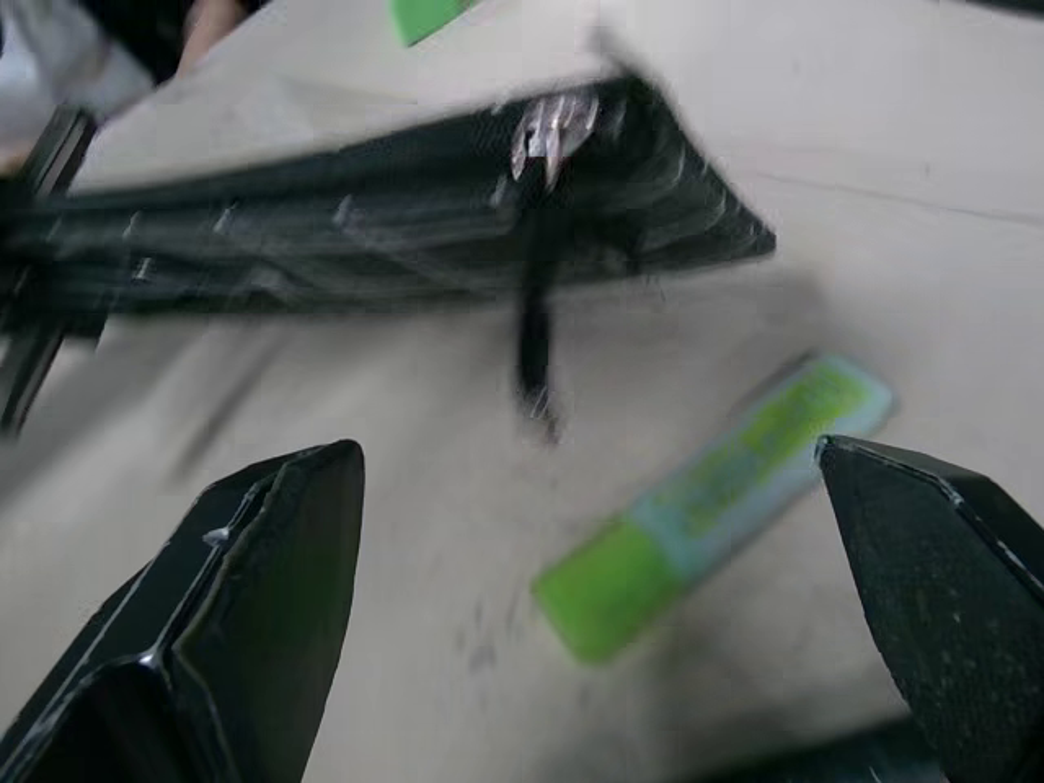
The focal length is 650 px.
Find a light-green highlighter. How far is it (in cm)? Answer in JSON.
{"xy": [718, 491], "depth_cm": 17.2}
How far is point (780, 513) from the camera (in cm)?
16.7
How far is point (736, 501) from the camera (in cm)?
17.0
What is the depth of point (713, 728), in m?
0.14
